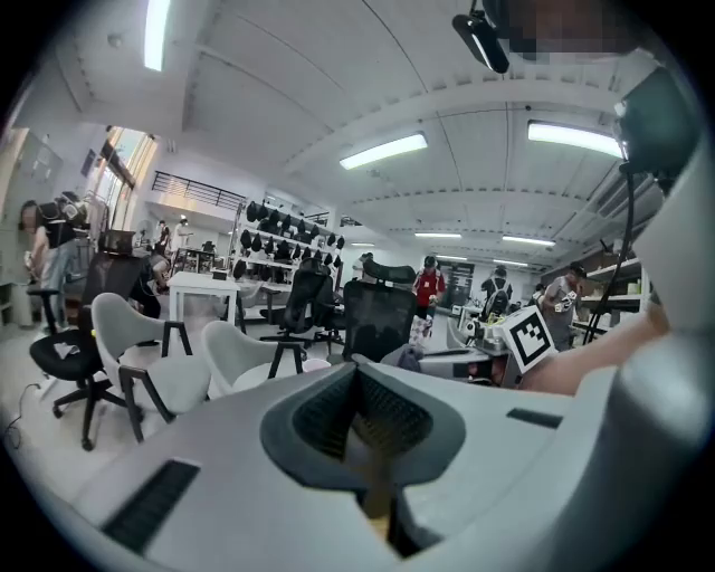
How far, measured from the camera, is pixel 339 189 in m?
3.605

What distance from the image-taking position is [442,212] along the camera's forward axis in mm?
3675

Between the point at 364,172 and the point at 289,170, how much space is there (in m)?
1.379

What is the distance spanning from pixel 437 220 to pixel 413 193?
144.1cm

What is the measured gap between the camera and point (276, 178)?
289.6 cm

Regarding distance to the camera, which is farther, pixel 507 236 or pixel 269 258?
pixel 507 236

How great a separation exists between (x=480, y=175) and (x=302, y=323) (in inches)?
131.05

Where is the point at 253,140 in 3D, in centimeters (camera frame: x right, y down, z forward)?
(-166.3, -230.8, 203.6)

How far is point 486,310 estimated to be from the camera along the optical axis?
2.348m

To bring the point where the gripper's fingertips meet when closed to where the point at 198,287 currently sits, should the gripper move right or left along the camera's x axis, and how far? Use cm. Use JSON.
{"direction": "left", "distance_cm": 124.4}

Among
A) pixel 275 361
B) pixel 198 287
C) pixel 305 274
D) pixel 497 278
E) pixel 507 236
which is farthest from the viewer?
pixel 507 236

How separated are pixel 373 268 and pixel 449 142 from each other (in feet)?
6.876

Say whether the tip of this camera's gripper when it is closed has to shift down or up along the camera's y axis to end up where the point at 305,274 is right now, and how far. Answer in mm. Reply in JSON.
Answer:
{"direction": "up", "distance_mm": 124}

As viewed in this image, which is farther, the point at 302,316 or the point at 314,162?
the point at 314,162

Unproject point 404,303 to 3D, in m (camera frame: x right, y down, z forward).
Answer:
(0.342, 0.152, 1.124)

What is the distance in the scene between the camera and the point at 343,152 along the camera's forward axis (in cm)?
229.0

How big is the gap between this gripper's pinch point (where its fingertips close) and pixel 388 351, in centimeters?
105.0

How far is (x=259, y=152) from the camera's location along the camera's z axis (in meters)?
2.386

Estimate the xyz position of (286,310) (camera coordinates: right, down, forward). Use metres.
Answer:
(-0.712, 0.302, 1.681)

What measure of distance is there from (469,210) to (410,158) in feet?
6.758

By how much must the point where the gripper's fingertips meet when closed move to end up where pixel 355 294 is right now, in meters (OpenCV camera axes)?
(-0.002, 0.032, 0.968)

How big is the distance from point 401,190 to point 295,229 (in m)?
2.251

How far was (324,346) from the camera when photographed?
2377 millimetres

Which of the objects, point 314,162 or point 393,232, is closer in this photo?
point 314,162

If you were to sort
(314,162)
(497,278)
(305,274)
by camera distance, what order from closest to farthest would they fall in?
(305,274), (497,278), (314,162)

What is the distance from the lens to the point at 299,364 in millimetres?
900

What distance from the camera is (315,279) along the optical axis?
73.14 inches
